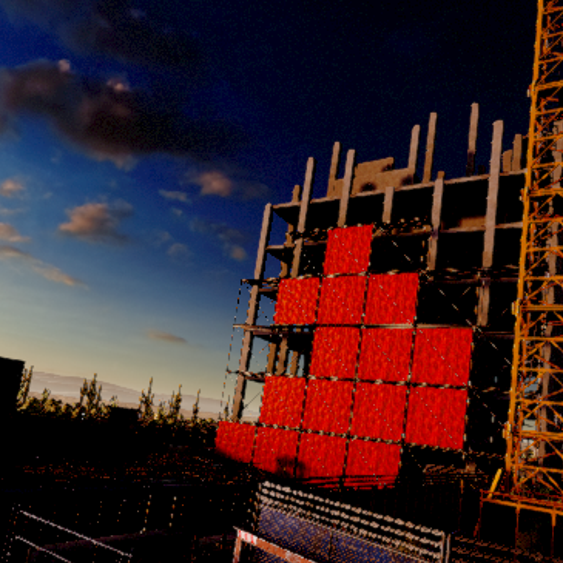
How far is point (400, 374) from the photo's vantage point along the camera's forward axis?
32589 mm

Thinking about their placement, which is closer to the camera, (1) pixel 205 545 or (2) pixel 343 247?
(1) pixel 205 545

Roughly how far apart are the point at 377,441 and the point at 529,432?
15401 mm

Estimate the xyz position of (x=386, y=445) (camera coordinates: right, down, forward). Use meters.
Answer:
(7.16, 11.05, 31.49)

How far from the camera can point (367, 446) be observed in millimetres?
32156

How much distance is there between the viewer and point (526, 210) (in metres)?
20.7

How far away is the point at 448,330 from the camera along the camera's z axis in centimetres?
3185

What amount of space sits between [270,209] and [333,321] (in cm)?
1472

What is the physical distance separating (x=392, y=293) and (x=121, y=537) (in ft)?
87.5

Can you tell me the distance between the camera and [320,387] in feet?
117

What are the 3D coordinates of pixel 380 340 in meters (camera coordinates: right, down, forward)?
(7.16, 4.29, 34.35)

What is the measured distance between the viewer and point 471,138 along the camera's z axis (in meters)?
46.9

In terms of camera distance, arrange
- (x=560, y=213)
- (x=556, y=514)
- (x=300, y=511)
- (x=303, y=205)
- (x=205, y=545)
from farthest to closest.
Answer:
(x=303, y=205), (x=560, y=213), (x=556, y=514), (x=205, y=545), (x=300, y=511)

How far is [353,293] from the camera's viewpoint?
36.8 meters

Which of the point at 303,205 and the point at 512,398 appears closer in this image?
the point at 512,398

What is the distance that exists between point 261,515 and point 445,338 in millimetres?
25932

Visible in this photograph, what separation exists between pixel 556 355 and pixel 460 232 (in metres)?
11.1

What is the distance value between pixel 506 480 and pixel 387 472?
47.0 ft

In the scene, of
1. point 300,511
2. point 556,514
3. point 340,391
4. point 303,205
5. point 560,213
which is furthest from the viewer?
point 303,205

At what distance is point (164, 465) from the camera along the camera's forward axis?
3040cm

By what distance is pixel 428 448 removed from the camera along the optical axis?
105 feet

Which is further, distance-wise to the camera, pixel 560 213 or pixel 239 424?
pixel 239 424

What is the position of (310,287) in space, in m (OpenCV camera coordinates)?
(2.52, 0.71, 39.19)
